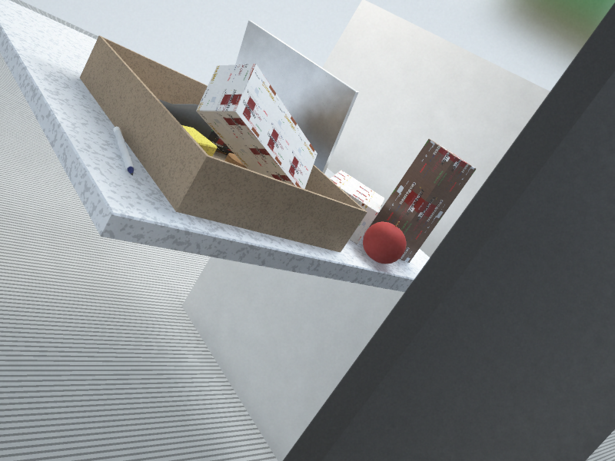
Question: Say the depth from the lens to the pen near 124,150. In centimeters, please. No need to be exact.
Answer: I'd estimate 69cm.

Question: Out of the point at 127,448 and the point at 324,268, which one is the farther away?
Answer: The point at 127,448, by depth.

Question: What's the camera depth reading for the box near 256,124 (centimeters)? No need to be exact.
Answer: The depth is 73cm.

